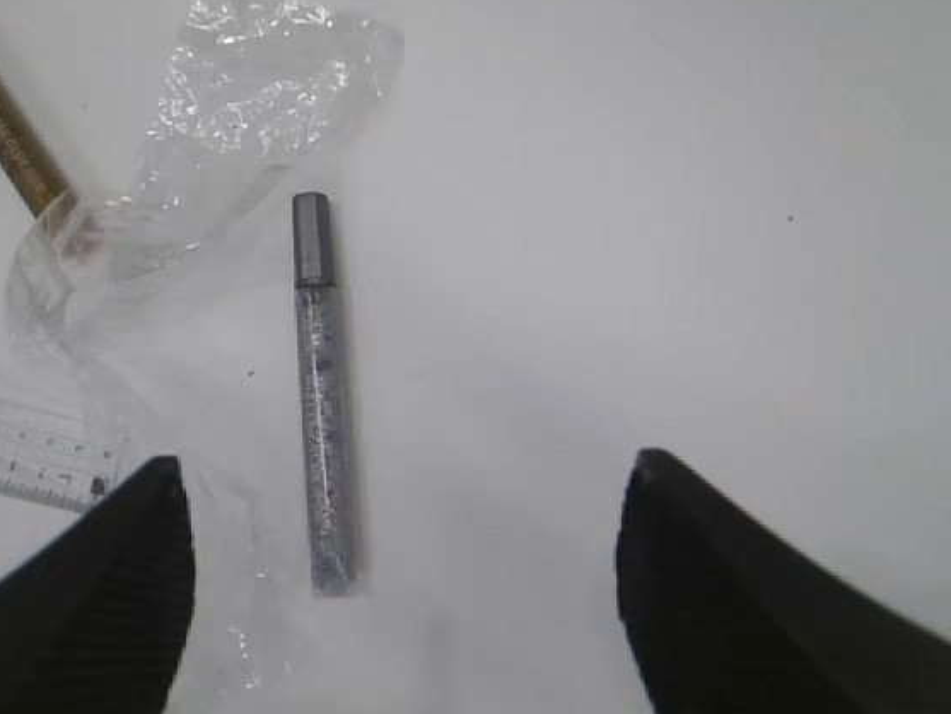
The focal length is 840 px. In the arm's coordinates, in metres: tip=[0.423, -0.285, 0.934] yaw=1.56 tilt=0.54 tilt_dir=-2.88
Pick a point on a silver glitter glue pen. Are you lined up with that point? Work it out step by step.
Silver glitter glue pen: pixel (323, 393)
Where the gripper would land: (463, 419)
Offset right in the image ≈ -0.044 m
Offset up in the image ≈ 0.009 m
Image right, in the arm's axes = (cos(yaw), sin(yaw)) = (cos(1.56), sin(1.56)) = (0.011, 1.000)
Image up, in the arm's axes = (-sin(yaw), cos(yaw)) = (-1.000, 0.011)
Move = offset right × image right + offset up × image up = -0.044 × (0.011, 1.000) + 0.009 × (-1.000, 0.011) = (-0.009, -0.044) m
Target = tip + move = (0.423, -0.285) + (-0.009, -0.044) = (0.414, -0.329) m
Distance to move = √((-0.009)² + (-0.044)²) = 0.045 m
Lined up (within 0.02 m)? 0.045 ≥ 0.02, so no
